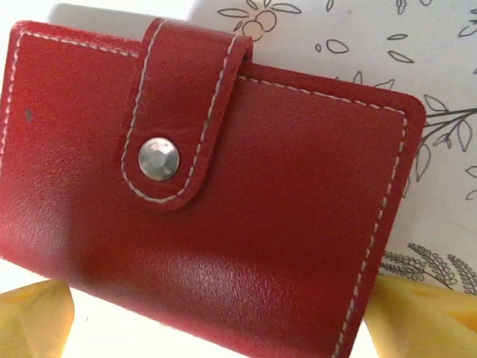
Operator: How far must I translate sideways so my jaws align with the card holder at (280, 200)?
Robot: Right by 13 millimetres.
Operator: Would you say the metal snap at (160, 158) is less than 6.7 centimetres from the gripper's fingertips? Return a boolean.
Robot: True
